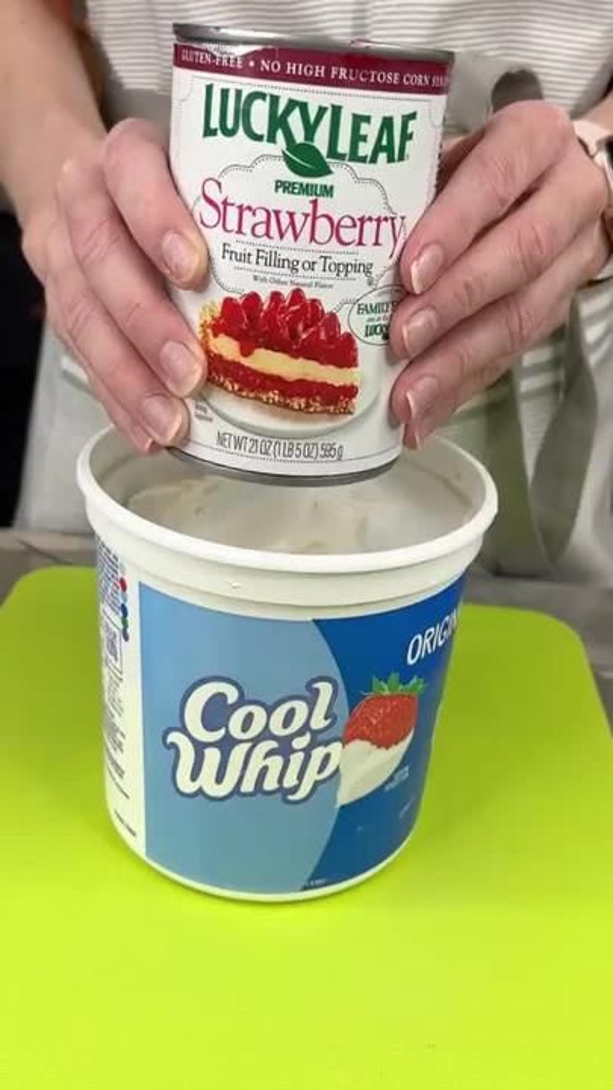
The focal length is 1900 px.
range to the metal can rim located at [303, 41] = 51.3 cm
depth diff point [44, 143] - point [250, 302] = 19.0 cm
distance camera to the cool whip tub located at [274, 659] = 58.8 cm
estimated depth of the can of strawberry pie filling located at [298, 239] = 53.5 cm
